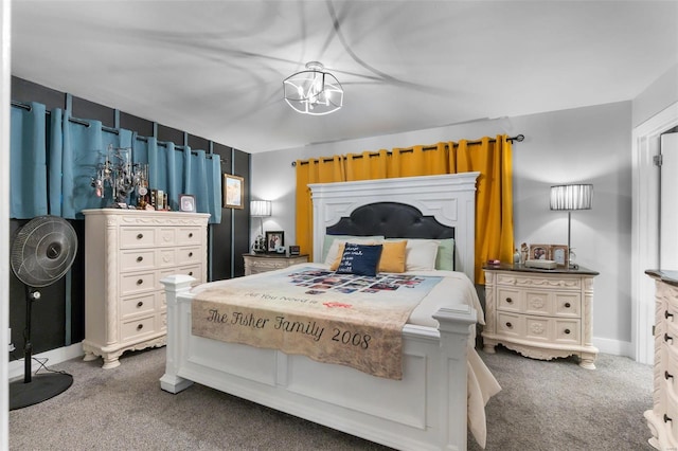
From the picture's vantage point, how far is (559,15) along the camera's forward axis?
66.7 inches

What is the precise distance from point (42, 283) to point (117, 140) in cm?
153

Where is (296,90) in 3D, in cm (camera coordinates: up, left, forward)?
(118, 37, 262)

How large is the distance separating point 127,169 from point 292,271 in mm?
1893

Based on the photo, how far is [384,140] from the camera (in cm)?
384

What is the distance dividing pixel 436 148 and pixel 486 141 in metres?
0.52

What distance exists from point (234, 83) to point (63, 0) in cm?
109

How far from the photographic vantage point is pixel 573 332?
8.52 ft

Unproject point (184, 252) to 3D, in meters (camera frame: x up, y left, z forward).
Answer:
(-0.29, 1.64, 3.20)

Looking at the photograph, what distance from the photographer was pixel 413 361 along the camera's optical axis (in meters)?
1.45

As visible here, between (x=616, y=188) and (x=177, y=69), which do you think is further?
(x=616, y=188)

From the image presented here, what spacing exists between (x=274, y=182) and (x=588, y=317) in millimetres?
3933

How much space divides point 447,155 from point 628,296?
7.11ft

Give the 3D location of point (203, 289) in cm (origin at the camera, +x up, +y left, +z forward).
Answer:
(-46, 96, 215)

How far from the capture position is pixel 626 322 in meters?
2.80

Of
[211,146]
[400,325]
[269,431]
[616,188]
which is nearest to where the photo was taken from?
[400,325]

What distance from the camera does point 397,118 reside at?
3244 mm

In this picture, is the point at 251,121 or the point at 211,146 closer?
the point at 251,121

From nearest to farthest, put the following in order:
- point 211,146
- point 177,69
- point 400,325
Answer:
point 400,325 < point 177,69 < point 211,146

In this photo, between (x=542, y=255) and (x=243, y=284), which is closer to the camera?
(x=243, y=284)

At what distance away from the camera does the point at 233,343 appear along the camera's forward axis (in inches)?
75.1

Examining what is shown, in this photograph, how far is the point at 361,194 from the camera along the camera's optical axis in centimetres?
375

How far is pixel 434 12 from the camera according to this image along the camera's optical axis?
167 cm
